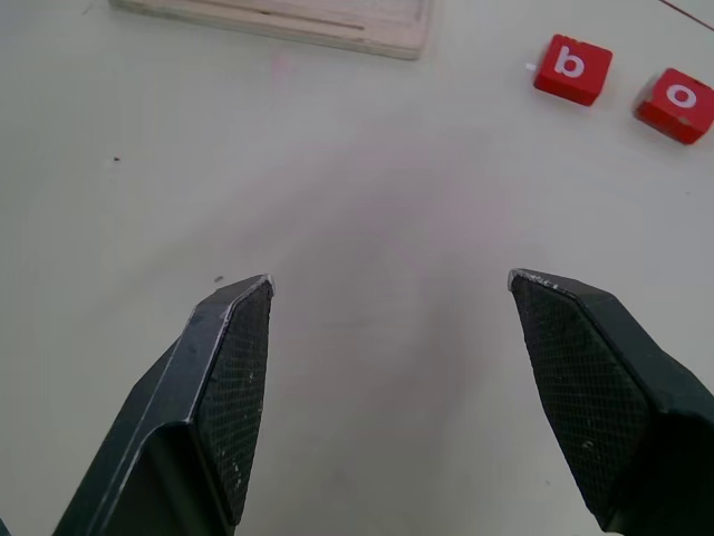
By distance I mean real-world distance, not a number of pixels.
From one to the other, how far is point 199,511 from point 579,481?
0.061 metres

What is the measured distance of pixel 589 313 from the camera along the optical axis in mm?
72

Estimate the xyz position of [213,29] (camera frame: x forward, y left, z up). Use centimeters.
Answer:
(22.0, 6.9, 12.1)

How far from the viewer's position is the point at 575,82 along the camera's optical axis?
0.654 feet

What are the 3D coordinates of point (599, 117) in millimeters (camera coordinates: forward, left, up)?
(198, -113, 68)

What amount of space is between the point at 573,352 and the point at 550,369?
0.011m

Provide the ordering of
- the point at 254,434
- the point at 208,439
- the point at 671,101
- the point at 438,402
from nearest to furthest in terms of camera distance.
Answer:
the point at 208,439
the point at 254,434
the point at 438,402
the point at 671,101

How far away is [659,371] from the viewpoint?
0.060 m

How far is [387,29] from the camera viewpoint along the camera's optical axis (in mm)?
219

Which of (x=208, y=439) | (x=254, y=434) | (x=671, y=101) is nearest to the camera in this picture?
(x=208, y=439)

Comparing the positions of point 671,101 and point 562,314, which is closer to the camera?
point 562,314

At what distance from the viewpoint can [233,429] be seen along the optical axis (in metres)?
0.070

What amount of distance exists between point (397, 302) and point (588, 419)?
84mm

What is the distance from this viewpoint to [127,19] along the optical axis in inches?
8.79

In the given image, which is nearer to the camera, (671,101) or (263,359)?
(263,359)

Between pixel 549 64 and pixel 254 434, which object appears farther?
pixel 549 64

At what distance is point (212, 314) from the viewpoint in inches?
2.90

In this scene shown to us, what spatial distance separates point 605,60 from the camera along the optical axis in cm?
20.2

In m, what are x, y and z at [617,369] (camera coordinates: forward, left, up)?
(0.063, -0.038, -0.014)

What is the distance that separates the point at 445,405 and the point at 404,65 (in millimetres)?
162

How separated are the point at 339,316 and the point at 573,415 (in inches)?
3.37

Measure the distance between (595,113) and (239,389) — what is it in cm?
20.2

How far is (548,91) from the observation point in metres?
0.203
